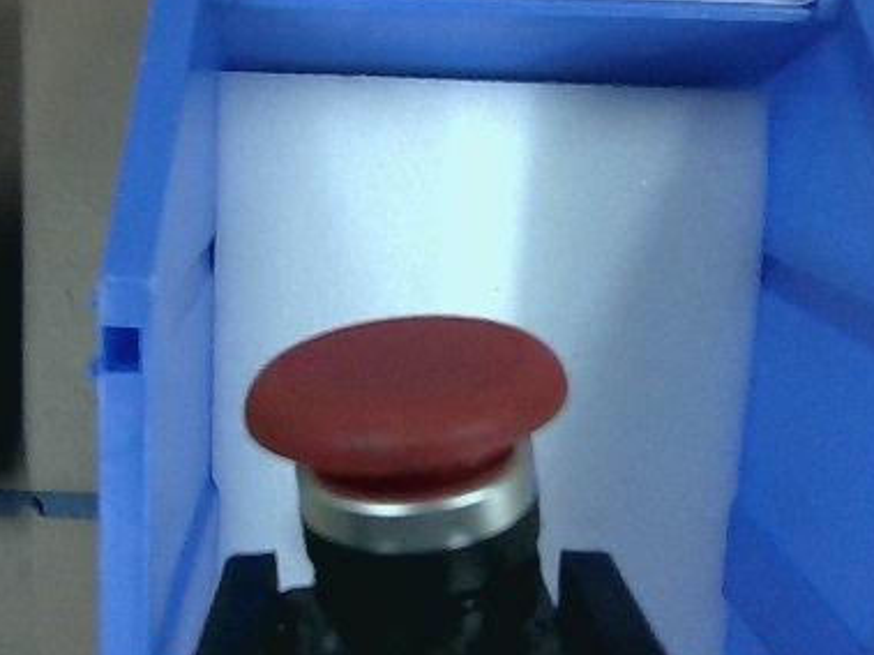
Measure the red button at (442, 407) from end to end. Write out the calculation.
True size ≈ 4.1 cm
Opposite edges: (247, 407), (559, 407)
Size in the image = 559 - 247 = 312 px
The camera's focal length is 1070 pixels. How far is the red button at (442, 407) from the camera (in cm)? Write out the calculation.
Distance from the camera = focal length · true size / size in the image = 1070 · 4.1 / 312 = 14.1 cm
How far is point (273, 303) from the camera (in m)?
0.345
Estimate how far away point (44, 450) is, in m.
0.386
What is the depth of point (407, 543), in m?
0.132
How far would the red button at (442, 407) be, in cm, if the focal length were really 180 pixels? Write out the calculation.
Distance from the camera = focal length · true size / size in the image = 180 · 4.1 / 312 = 2.4 cm
